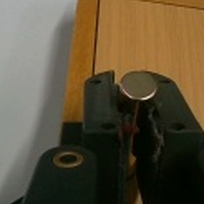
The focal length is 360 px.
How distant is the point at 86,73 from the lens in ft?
0.39

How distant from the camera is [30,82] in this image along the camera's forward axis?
15.0 centimetres

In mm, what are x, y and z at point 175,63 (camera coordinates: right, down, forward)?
(26, -14, 127)

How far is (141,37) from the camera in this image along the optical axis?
0.14m

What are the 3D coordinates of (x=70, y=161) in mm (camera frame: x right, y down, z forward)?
(-6, 11, 68)

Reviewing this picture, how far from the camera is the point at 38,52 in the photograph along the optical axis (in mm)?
159

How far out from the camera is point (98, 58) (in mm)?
124

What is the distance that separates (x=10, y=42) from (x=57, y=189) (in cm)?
11.4

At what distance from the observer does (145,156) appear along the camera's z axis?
0.271ft

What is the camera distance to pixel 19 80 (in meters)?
0.15

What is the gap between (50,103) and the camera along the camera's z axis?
14.6 centimetres

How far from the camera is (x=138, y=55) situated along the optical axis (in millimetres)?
128

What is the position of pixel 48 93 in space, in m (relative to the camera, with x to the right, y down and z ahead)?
(-0.022, -0.004, 0.148)

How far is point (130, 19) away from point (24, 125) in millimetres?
60

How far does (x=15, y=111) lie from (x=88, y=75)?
0.130 ft
